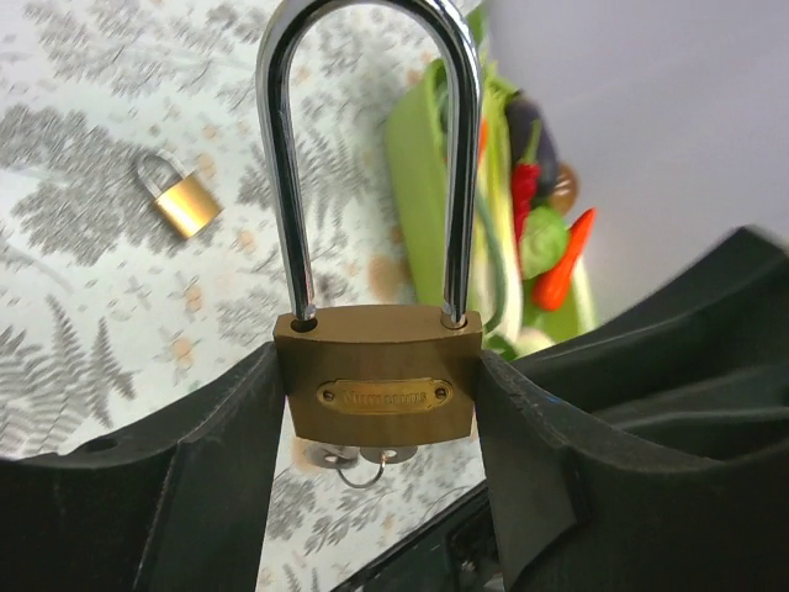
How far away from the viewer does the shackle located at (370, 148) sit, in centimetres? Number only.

48.8

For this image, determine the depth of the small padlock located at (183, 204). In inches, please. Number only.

12.1

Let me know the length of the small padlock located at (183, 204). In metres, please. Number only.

0.060

